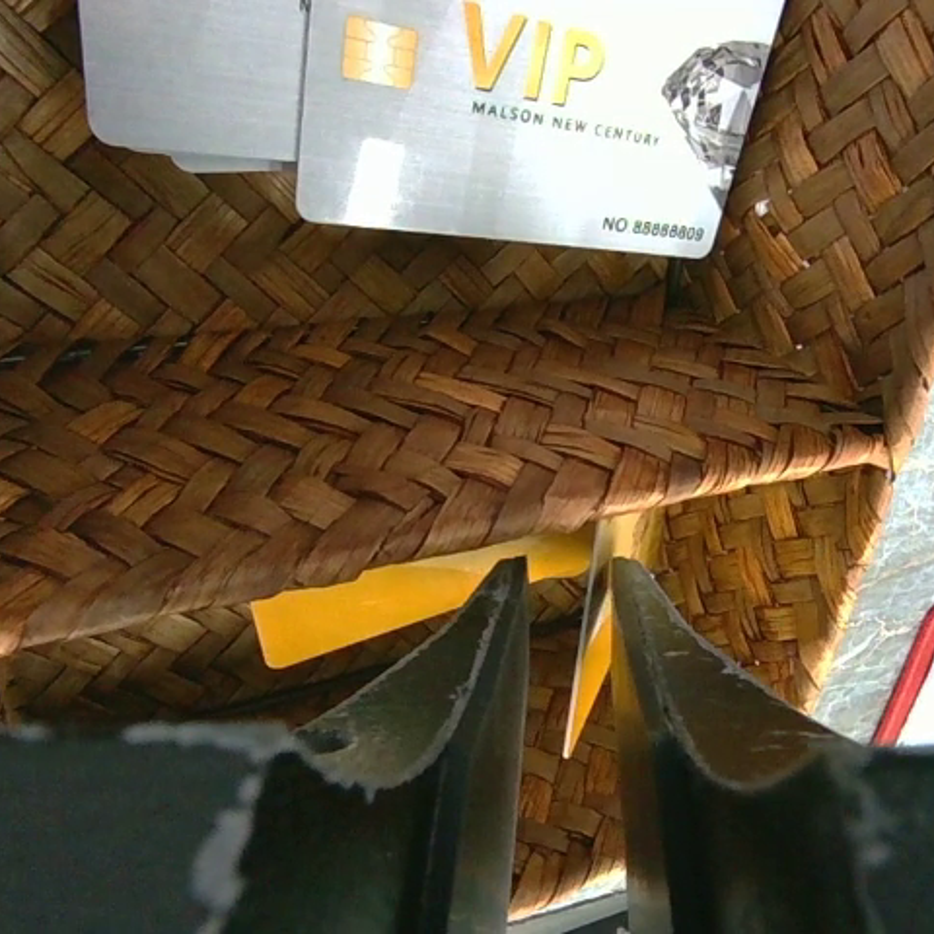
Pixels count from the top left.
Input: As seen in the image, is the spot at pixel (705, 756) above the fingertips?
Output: No.
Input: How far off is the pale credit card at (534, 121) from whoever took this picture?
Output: Looking through the camera, the pale credit card at (534, 121) is about 5.6 inches away.
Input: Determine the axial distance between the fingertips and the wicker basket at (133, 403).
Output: Moving straight along its axis, the tool tip reaches the level of the wicker basket after 0.5 inches.
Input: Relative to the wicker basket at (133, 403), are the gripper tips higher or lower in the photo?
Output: The gripper tips are lower in the photo.
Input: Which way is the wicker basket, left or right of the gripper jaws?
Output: With respect to the fingers, the wicker basket is located on the left.
